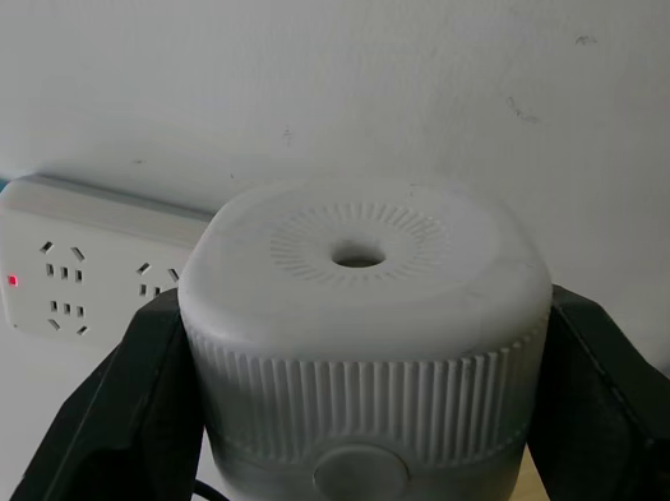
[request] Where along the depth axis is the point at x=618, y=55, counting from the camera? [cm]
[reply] 17.4 cm
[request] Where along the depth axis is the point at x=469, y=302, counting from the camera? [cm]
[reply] 6.7 cm
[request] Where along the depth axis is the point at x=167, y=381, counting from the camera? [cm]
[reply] 6.8 cm
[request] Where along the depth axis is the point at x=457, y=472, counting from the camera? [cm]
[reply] 7.2 cm
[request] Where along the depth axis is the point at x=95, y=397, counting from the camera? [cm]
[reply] 6.3 cm
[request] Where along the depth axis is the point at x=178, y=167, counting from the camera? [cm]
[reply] 21.1 cm
